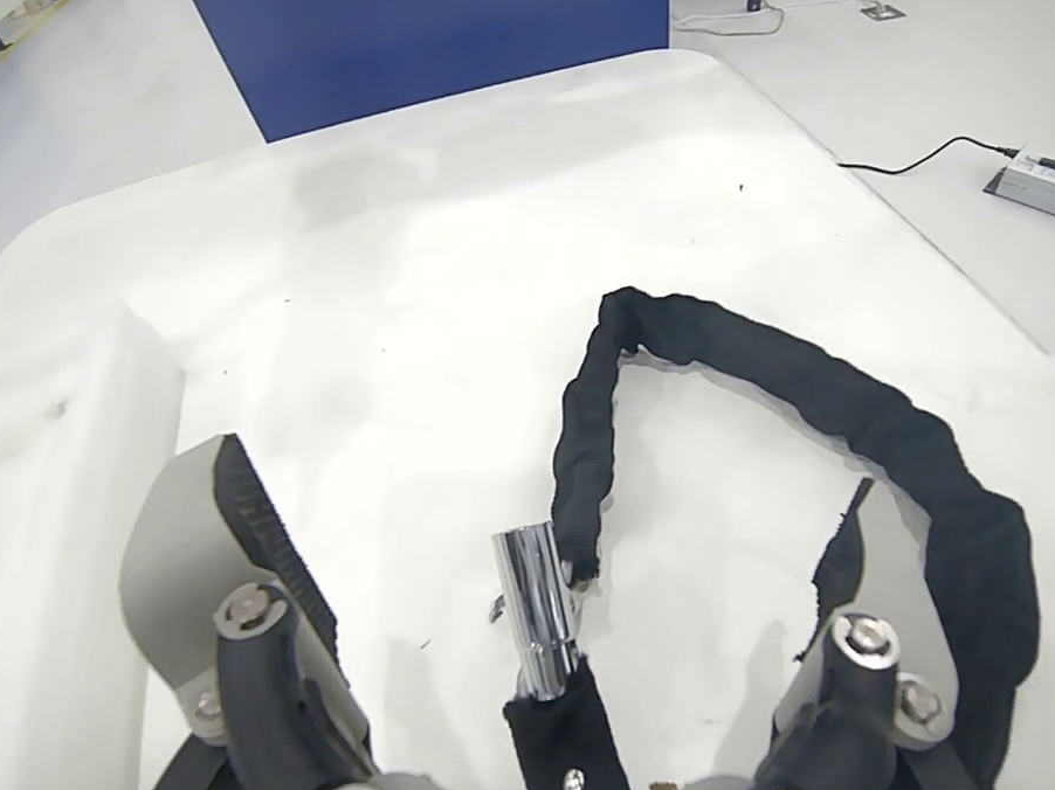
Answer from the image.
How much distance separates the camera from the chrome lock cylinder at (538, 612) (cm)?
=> 16.1 cm.
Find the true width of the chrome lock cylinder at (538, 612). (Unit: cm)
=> 1.9 cm.
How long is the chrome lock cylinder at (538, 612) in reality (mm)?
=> 50 mm.
